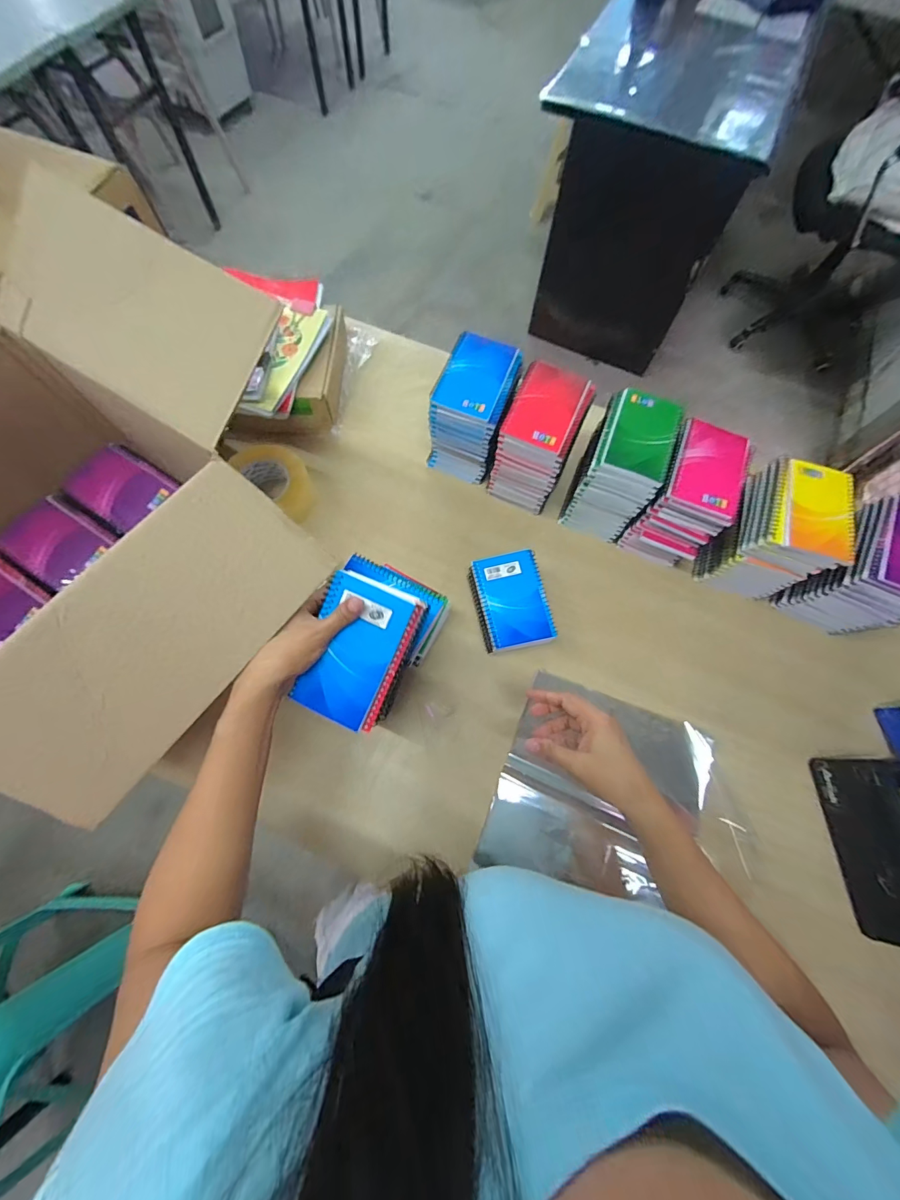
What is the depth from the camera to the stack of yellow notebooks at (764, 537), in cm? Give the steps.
Edges: (695, 557), (854, 556)
True size parallel to the image plane ≈ 22.1 cm
Size in pixels = √((854 − 695)² + (557 − 556)²) = 159 px
Focal length ≈ 420 px
Depth = focal length × true size / size in pixels = 420 × 22.1 / 159 = 58.4 cm
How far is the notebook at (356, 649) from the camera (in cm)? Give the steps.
Edges: (379, 582), (325, 718)
True size parallel to the image plane ≈ 13.8 cm
Size in pixels = √((379 − 325)² + (718 − 582)²) = 146 px
Depth = focal length × true size / size in pixels = 420 × 13.8 / 146 = 39.7 cm
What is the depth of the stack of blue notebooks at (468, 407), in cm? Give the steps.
Edges: (491, 339), (446, 474)
True size parallel to the image plane ≈ 21.6 cm
Size in pixels = √((491 − 446)² + (474 − 339)²) = 142 px
Depth = focal length × true size / size in pixels = 420 × 21.6 / 142 = 63.9 cm
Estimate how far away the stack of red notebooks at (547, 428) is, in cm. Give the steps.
Edges: (565, 370), (508, 502)
True size parallel to the image plane ≈ 21.3 cm
Size in pixels = √((565 − 508)² + (502 − 370)²) = 144 px
Depth = focal length × true size / size in pixels = 420 × 21.3 / 144 = 62.1 cm
